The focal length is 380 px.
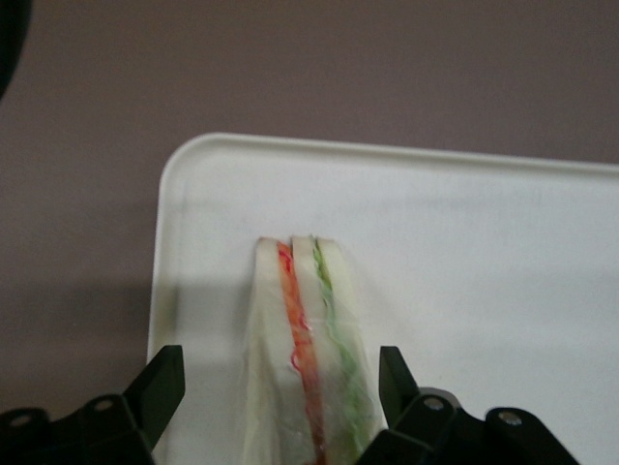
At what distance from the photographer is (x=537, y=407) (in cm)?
23.2

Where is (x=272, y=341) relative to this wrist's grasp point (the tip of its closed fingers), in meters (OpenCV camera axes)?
(-0.006, -0.005, 0.007)

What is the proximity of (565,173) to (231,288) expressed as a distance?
22.2 cm

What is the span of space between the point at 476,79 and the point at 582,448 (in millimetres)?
240

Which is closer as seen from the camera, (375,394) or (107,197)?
(375,394)

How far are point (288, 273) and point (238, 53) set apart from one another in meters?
0.141

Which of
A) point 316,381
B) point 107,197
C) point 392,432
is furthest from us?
point 107,197

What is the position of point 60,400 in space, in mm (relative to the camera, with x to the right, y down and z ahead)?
(-149, 96, 221)

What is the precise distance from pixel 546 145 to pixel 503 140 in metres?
0.029

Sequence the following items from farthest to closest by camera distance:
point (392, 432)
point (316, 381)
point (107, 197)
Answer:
point (107, 197)
point (316, 381)
point (392, 432)

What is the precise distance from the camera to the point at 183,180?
22.5cm

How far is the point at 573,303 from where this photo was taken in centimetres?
23.6

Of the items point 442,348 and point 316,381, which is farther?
point 442,348

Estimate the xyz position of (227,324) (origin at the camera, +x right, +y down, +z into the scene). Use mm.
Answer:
(-50, 51, 224)

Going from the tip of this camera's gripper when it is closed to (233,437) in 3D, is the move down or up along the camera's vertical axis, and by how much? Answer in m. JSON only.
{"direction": "down", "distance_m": 0.066}

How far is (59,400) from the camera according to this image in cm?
22.1

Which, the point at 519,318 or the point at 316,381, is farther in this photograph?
the point at 519,318

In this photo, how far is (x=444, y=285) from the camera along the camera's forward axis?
23.2cm

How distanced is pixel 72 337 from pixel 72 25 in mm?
189

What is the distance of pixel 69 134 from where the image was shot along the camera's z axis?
226 mm

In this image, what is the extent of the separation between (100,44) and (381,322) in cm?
24.3

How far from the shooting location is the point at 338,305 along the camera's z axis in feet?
0.619

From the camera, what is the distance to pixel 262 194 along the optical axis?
0.228 m

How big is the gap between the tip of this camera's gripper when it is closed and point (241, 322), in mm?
68

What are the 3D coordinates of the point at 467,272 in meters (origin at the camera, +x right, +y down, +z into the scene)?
(0.097, 0.022, 0.233)

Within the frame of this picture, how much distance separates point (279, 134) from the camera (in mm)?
232

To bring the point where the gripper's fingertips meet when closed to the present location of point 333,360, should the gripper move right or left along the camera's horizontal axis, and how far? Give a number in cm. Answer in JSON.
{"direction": "right", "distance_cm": 2.1}
